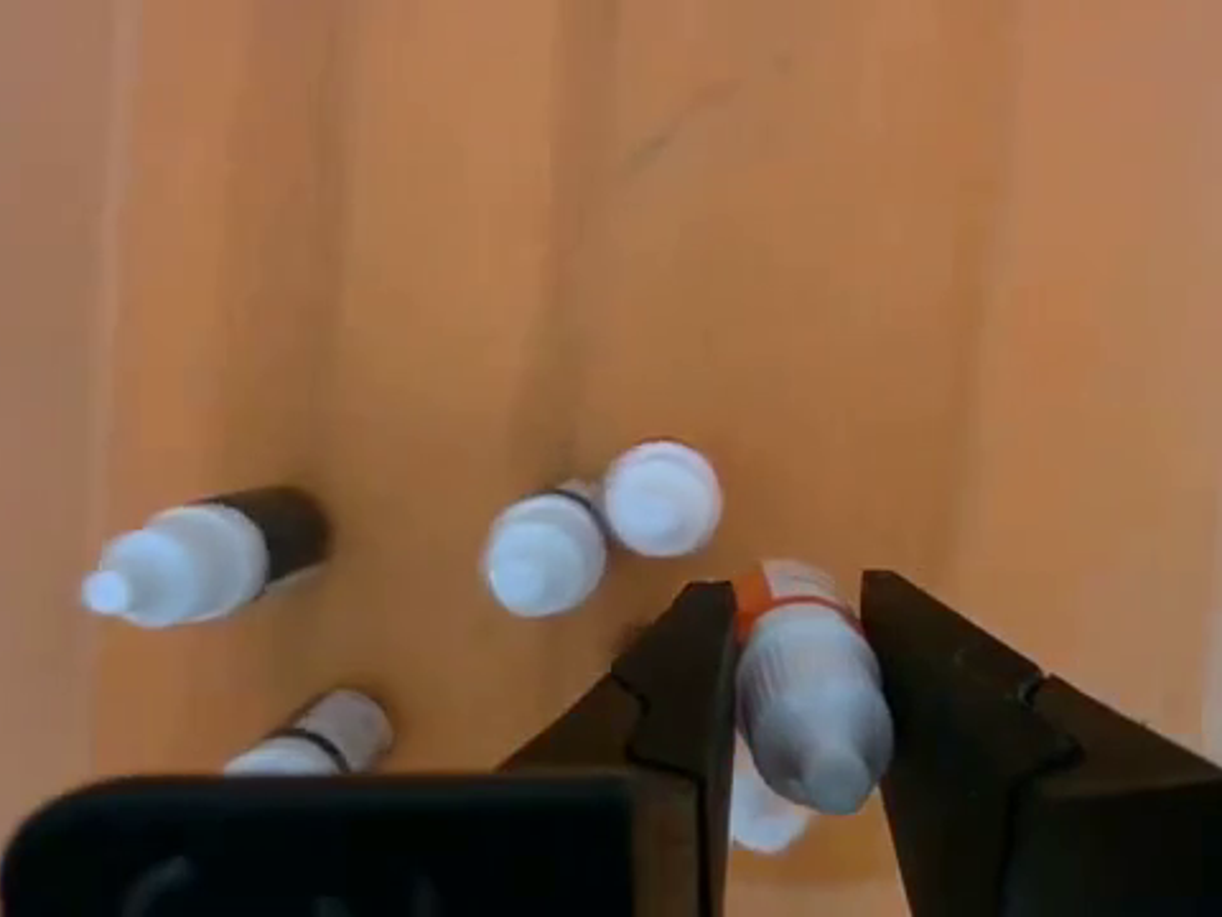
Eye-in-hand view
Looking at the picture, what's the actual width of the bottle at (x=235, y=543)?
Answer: 1.6 centimeters
